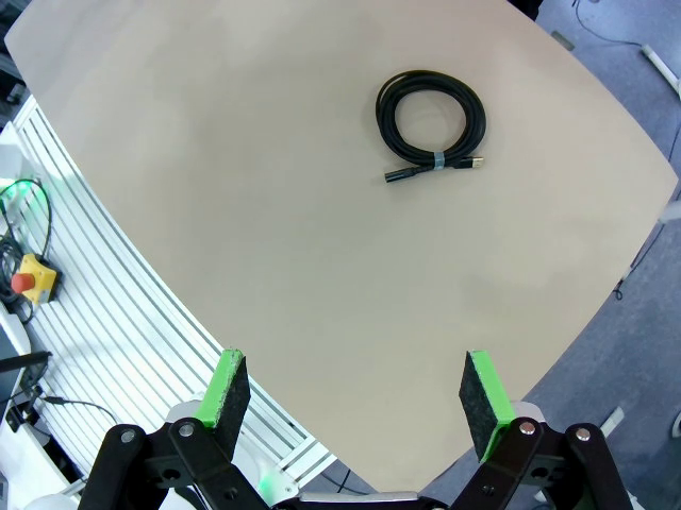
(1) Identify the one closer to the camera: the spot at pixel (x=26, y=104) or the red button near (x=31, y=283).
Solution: red button near (x=31, y=283)
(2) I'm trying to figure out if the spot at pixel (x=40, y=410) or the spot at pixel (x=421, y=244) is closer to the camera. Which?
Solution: spot at pixel (x=421, y=244)
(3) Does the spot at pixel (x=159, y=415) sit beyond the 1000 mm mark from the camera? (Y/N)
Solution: N
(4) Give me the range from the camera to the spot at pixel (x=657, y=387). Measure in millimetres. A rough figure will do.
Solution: 1186
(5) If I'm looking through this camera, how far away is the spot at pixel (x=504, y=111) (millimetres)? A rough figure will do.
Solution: 415
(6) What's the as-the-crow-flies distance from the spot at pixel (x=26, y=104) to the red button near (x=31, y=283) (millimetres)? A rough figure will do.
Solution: 486
